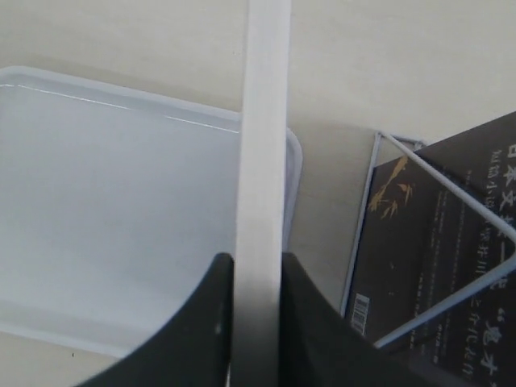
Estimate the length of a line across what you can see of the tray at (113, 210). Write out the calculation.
Physical size ≈ 20.4 cm
Opposite edges: (107, 354), (121, 87)
Apparent size = √((121 − 107)² + (354 − 87)²) = 267 px
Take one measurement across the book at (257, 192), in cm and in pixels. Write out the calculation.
Physical size ≈ 1.1 cm
Opposite edges: (238, 192), (284, 194)
Apparent size = √((284 − 238)² + (194 − 192)²) = 46 px
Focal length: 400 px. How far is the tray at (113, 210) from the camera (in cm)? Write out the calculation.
Distance from the camera = focal length × physical size ÷ apparent size = 400 × 20.4 ÷ 267 = 30.6 cm
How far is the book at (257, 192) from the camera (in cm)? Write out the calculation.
Distance from the camera = focal length × physical size ÷ apparent size = 400 × 1.1 ÷ 46 = 9.6 cm
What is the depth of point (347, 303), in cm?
30.2
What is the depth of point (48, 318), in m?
0.29
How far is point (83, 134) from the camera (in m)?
0.32
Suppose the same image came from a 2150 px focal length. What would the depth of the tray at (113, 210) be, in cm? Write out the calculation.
Distance from the camera = focal length × physical size ÷ apparent size = 2150 × 20.4 ÷ 267 = 164.3 cm
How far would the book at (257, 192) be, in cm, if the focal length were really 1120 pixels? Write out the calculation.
Distance from the camera = focal length × physical size ÷ apparent size = 1120 × 1.1 ÷ 46 = 26.8 cm
